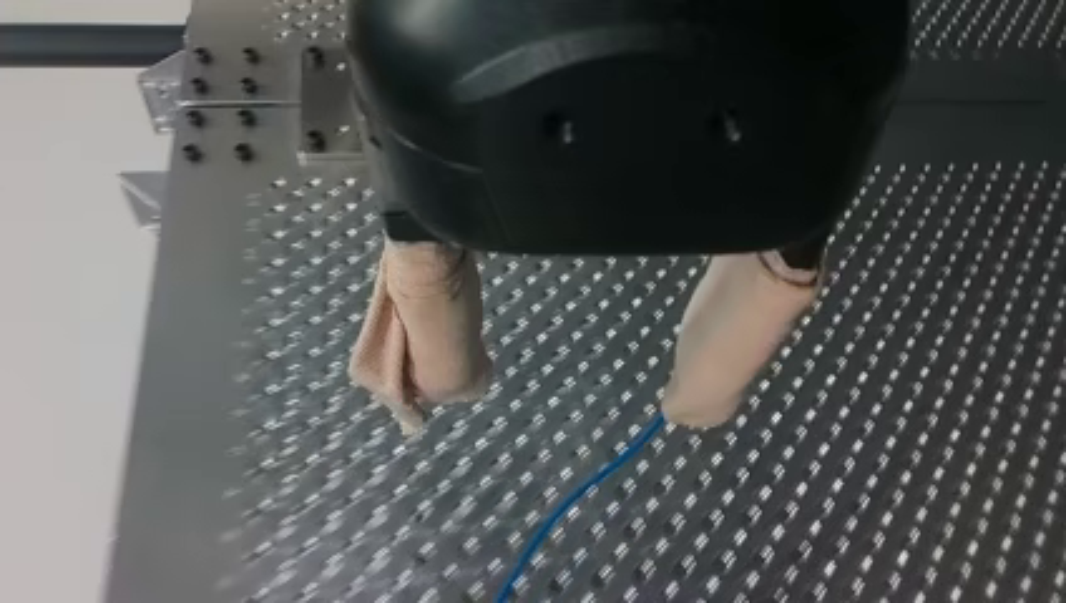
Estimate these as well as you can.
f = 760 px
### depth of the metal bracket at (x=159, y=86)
20.2 inches.

